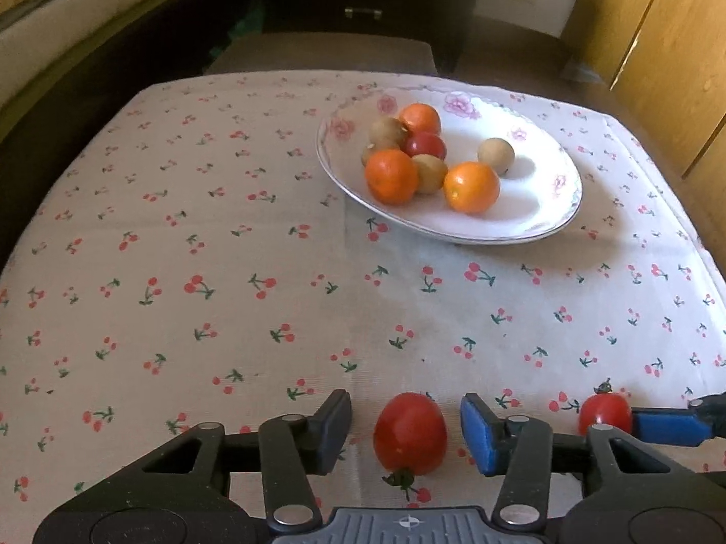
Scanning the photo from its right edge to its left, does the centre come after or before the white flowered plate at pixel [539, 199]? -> After.
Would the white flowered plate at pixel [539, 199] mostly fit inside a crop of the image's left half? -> No.
